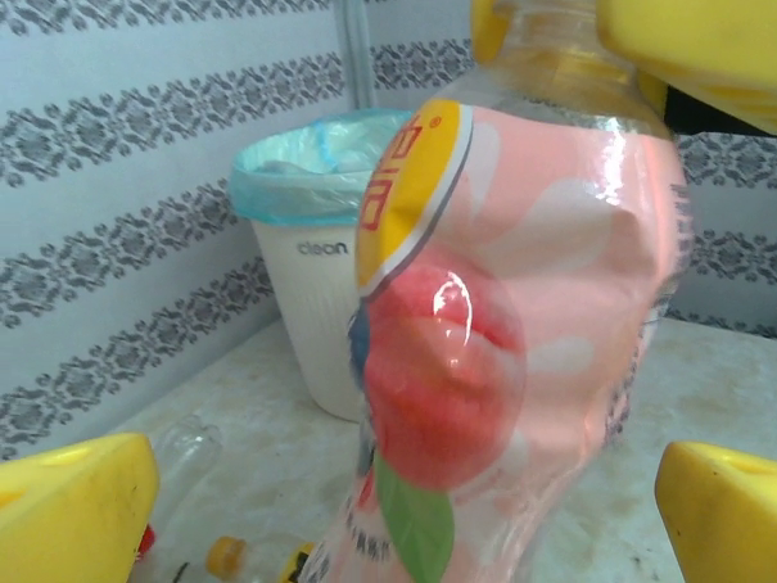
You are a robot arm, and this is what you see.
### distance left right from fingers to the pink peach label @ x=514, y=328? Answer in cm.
1.8 cm to the right

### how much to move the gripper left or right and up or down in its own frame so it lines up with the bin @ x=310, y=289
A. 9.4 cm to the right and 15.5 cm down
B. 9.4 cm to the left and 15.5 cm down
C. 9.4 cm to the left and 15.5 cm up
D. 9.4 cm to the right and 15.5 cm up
B.

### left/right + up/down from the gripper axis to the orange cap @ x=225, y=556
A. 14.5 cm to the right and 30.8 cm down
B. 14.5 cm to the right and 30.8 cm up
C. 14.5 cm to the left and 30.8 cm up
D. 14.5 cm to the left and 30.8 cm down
D.

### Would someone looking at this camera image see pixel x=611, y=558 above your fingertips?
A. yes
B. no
B.

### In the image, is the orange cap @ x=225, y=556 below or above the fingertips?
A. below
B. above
A.

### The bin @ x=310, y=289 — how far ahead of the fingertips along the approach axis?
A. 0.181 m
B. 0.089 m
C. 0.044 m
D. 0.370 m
D.

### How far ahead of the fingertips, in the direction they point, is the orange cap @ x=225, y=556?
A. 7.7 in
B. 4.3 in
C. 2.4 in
A.

